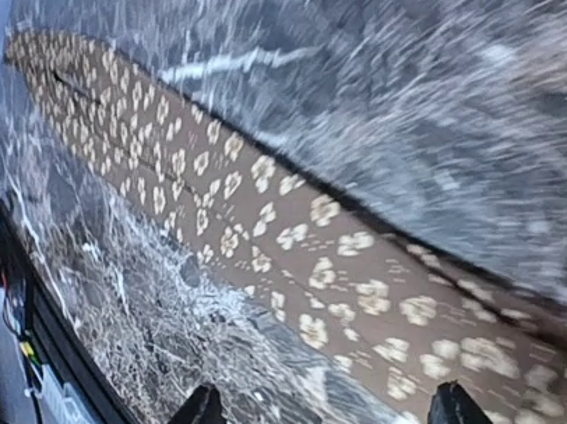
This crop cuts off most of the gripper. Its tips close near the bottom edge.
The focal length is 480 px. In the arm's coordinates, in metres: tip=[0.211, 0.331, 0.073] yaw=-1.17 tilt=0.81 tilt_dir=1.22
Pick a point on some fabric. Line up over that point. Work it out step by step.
Fabric: pixel (412, 321)
Going straight down, the gripper lands at: (438, 345)
Offset right in the image ≈ -0.010 m
Offset up in the image ≈ 0.007 m
Image right, in the arm's axes = (cos(yaw), sin(yaw)) = (cos(-1.17), sin(-1.17)) = (0.390, -0.921)
Image up, in the arm's axes = (-sin(yaw), cos(yaw)) = (0.921, 0.390)
Move = offset right × image right + offset up × image up = -0.010 × (0.390, -0.921) + 0.007 × (0.921, 0.390) = (0.003, 0.012) m
Goal = tip + move = (0.211, 0.331) + (0.003, 0.012) = (0.214, 0.343) m
Length of the move = √(0.003² + 0.012²) = 0.012 m
Lined up already (within 0.02 m)? 0.012 < 0.02, so yes
